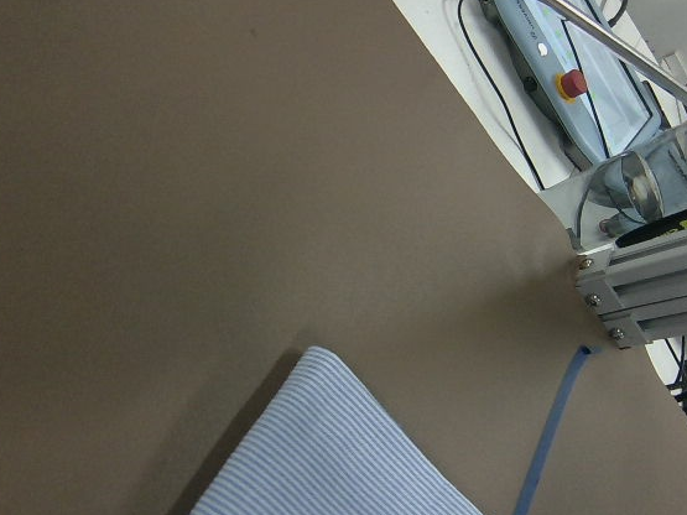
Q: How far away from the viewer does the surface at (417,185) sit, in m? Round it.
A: 0.33 metres or so.
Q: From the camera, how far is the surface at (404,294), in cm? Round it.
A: 30 centimetres, roughly.
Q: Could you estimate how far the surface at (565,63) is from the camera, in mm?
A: Its depth is about 652 millimetres.
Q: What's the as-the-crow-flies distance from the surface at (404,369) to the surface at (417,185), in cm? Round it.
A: That's roughly 11 centimetres.
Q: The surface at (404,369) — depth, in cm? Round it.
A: Somewhere near 29 centimetres.
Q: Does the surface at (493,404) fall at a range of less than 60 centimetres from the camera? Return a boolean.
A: True
